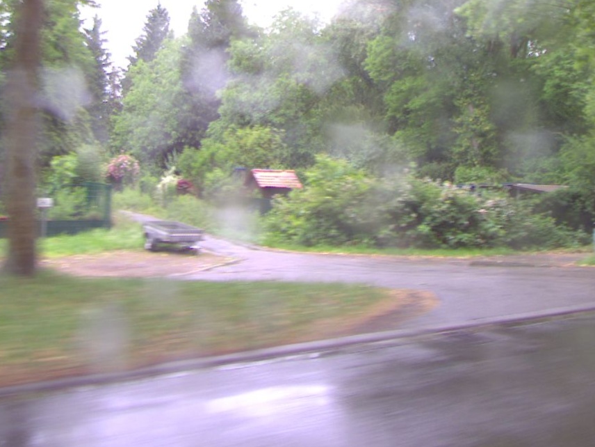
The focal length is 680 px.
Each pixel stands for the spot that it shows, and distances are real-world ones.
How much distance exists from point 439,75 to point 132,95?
35674mm

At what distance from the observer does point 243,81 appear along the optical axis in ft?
205

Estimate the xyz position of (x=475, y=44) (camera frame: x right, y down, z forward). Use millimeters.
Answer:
(11530, -11301, 46004)

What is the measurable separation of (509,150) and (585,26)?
1252 inches

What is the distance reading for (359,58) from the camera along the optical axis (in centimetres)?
5877

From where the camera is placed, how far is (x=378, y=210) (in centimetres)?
2291

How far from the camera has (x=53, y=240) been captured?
66.1 feet

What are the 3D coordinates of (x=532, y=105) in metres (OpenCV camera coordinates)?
(15.72, -7.76, 48.11)

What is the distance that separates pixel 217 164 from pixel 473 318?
1072 inches

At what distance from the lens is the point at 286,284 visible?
27.8 feet

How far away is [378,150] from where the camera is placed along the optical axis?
163ft

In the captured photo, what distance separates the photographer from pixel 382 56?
54.3 metres

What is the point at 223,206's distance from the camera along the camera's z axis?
3038 cm

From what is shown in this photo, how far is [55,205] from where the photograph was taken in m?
23.3

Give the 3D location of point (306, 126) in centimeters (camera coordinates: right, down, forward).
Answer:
(68, -850, 6257)

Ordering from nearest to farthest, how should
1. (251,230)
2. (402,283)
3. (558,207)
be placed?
(402,283)
(251,230)
(558,207)

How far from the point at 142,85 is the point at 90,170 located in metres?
46.0

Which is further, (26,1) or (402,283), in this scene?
(402,283)

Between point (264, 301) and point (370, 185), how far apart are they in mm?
16521

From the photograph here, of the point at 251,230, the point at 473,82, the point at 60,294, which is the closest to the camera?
the point at 60,294

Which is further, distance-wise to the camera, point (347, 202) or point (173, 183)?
point (173, 183)

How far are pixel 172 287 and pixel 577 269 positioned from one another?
744 centimetres

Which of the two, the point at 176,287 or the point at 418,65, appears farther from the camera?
the point at 418,65
